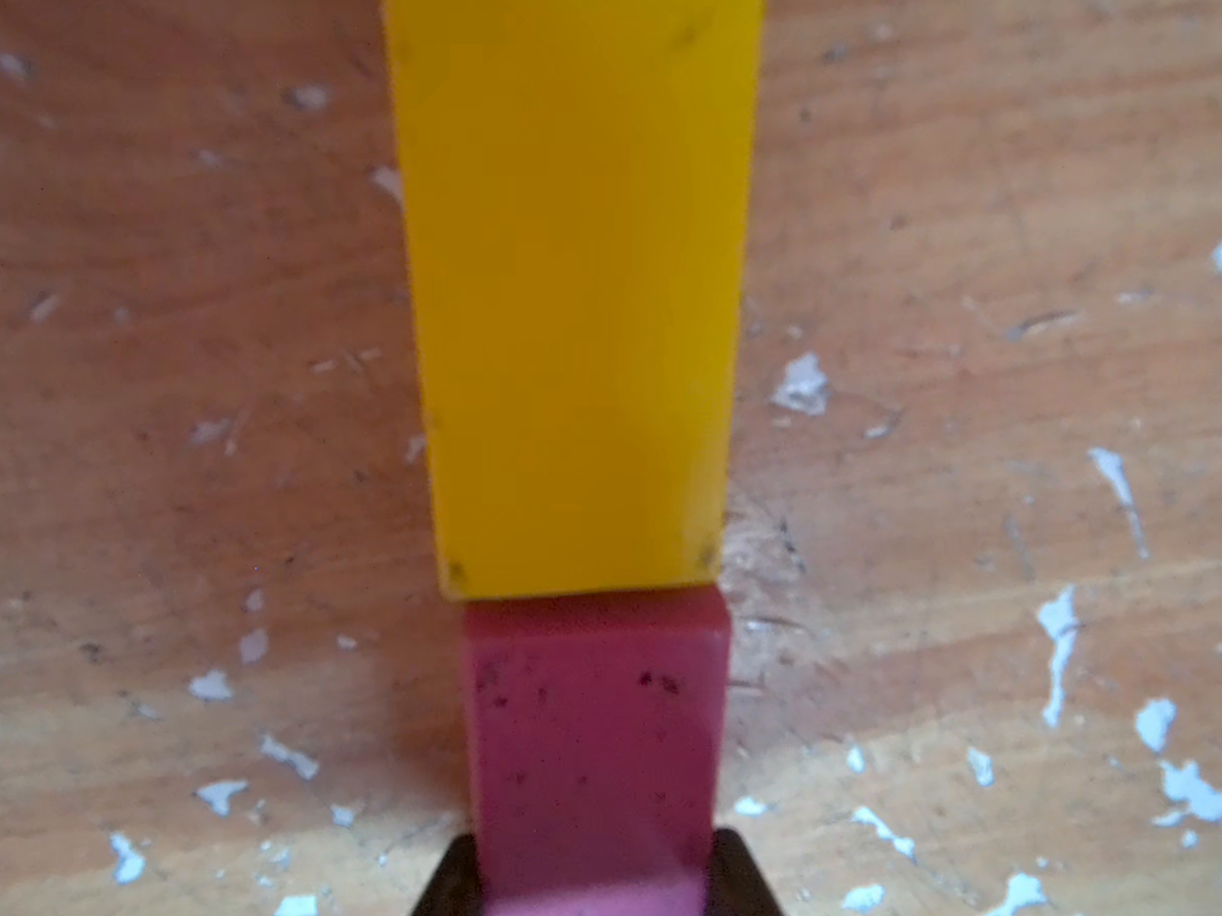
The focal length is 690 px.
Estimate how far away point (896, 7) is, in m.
0.06
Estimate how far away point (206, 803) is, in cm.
9.1
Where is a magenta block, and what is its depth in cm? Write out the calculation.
Position in the image: (594, 796)
Endpoints: (474, 814), (714, 800)
Span in pixels = sqrt((714 - 474)**2 + (814 - 800)**2) = 240 px
Real span ~ 2.8 cm
Distance from the camera = focal length * real span / span in pixels = 690 * 2.8 / 240 = 8.0 cm
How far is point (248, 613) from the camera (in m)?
0.08
